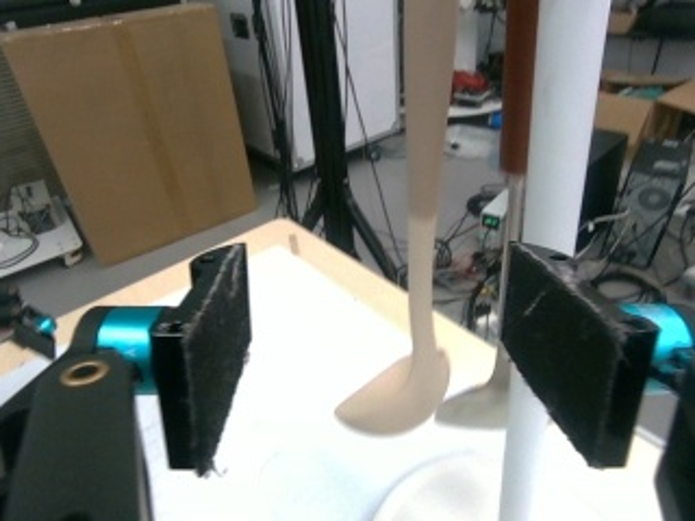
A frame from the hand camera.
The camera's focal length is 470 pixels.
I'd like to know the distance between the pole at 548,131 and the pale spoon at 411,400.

0.19 meters.

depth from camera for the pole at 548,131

0.15 meters.

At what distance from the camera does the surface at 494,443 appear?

0.43 meters.

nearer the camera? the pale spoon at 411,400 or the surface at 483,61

The pale spoon at 411,400.

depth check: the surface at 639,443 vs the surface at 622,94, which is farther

The surface at 622,94.

